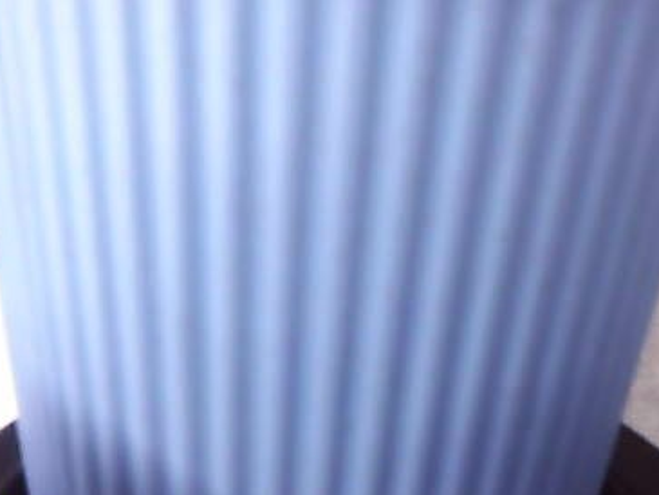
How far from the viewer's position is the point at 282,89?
4.9 centimetres

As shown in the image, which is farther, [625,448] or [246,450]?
[625,448]

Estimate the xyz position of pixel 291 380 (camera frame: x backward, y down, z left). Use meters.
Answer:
(-0.057, 0.009, 0.003)

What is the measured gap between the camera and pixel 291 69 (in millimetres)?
48

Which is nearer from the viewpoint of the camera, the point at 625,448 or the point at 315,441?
the point at 315,441

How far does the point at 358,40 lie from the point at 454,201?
1.2 centimetres

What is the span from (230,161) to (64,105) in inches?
0.48

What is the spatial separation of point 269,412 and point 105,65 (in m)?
0.03

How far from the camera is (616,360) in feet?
0.22

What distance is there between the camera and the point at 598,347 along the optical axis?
0.06 m

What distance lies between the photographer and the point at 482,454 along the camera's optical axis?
64 mm

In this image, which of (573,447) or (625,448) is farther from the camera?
(625,448)

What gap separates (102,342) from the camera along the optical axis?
60mm

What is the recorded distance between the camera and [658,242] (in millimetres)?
63

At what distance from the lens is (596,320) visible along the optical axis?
0.06 meters

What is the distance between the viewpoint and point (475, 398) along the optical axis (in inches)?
2.39

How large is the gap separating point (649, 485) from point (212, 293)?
5.5 cm

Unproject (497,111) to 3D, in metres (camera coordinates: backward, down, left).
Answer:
(-0.050, -0.008, -0.010)

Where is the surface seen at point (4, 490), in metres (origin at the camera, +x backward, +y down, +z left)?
(-0.080, 0.023, 0.031)
